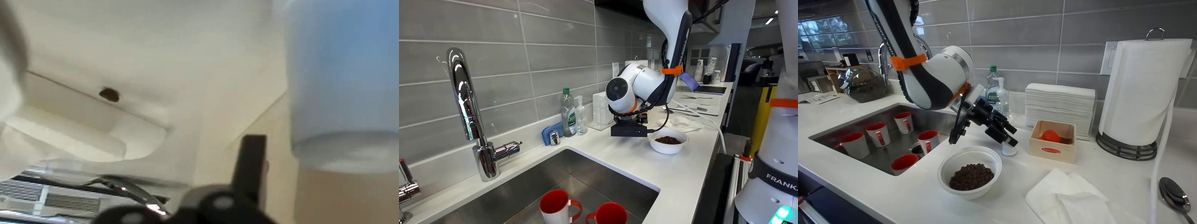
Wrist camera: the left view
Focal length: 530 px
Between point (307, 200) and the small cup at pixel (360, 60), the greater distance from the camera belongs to point (307, 200).
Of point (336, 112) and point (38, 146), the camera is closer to point (336, 112).
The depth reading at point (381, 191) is 21 centimetres.
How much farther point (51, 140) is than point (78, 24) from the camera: 9 centimetres.
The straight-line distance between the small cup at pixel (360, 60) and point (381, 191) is 9 centimetres.
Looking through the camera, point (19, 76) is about 8 centimetres away.
